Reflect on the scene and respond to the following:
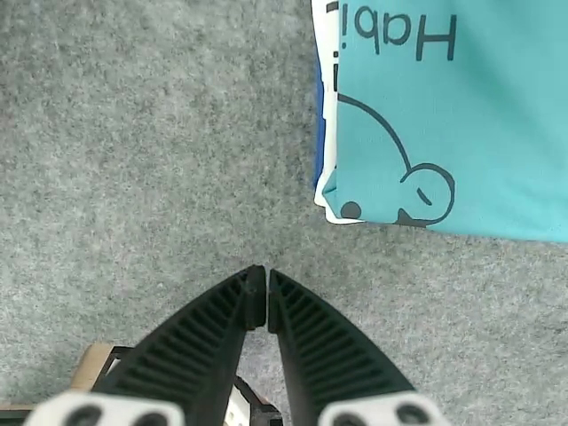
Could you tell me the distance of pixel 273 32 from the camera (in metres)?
0.20

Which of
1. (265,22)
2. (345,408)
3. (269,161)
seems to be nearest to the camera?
(345,408)

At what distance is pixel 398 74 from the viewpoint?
0.17 meters

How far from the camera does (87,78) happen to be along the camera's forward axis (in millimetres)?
209

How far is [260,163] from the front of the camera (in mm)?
227

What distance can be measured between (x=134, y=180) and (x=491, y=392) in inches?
11.04

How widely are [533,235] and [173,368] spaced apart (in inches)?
6.64

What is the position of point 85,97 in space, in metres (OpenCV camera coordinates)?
(-0.109, -0.061, 0.212)

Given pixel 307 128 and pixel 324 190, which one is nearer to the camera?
pixel 324 190

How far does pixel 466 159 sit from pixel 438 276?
0.330 feet

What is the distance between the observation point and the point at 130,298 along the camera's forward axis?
0.24 metres

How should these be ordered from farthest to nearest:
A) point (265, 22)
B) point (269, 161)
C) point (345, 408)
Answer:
point (269, 161), point (265, 22), point (345, 408)

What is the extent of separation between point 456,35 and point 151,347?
6.58 inches

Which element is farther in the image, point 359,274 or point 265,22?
point 359,274

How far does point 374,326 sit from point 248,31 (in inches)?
7.62

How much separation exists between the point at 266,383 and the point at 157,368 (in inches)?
8.06

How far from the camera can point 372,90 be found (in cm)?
17.7

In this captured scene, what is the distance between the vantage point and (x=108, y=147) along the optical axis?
220 mm

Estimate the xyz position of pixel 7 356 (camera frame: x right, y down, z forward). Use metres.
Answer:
(-0.188, 0.094, 0.262)

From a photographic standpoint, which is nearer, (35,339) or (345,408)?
(345,408)

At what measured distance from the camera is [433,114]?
0.18m

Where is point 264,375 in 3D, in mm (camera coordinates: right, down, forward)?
(-20, 110, 271)

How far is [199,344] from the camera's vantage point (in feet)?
0.31
